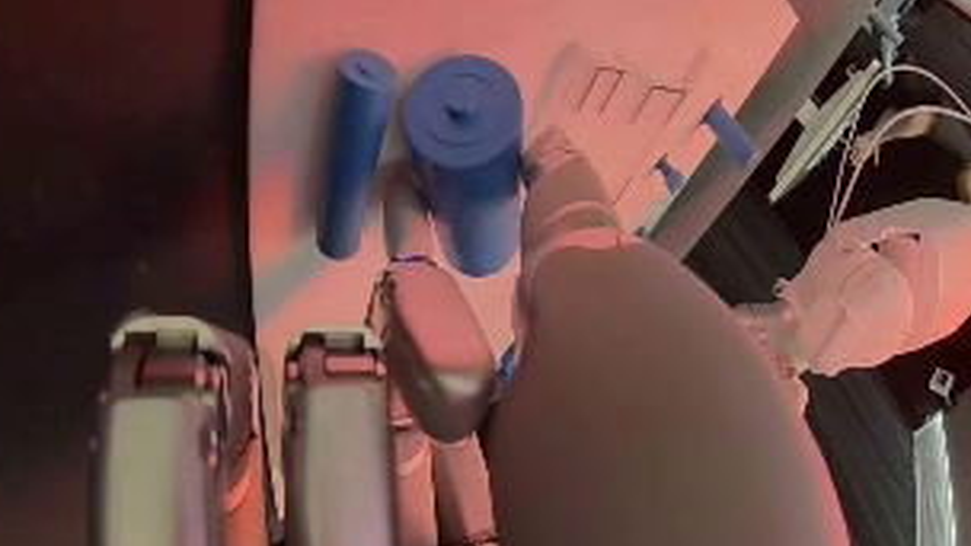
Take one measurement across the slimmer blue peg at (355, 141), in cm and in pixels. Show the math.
Actual size ≈ 4.8 cm
Opposite edges: (336, 258), (370, 53)
Size in pixels = √((370 − 336)² + (258 − 53)²) = 208 px
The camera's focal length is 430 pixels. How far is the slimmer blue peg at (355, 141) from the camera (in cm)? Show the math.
Distance = focal length × actual size ÷ size in pixels = 430 × 4.8 ÷ 208 = 9.9 cm
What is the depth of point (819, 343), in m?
0.311
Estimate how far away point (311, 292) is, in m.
0.146
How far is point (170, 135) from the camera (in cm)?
7.9
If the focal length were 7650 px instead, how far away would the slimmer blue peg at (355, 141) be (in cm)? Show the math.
Distance = focal length × actual size ÷ size in pixels = 7650 × 4.8 ÷ 208 = 176.5 cm
